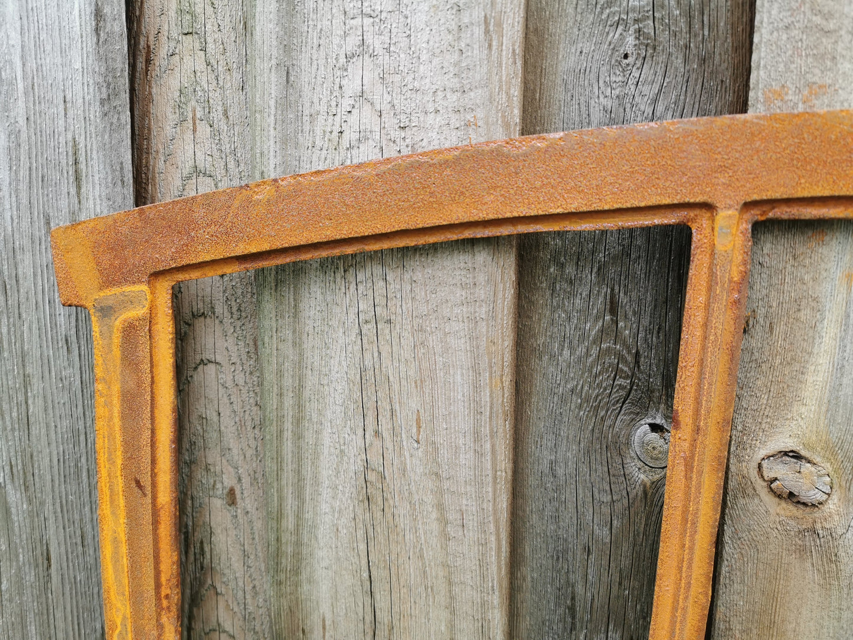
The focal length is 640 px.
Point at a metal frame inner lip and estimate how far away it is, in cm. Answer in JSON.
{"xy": [448, 237], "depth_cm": 27.1}
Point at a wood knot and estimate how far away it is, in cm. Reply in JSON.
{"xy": [796, 478], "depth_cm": 26.1}
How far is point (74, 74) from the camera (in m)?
0.311
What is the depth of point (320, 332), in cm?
32.4
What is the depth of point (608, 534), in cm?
31.6
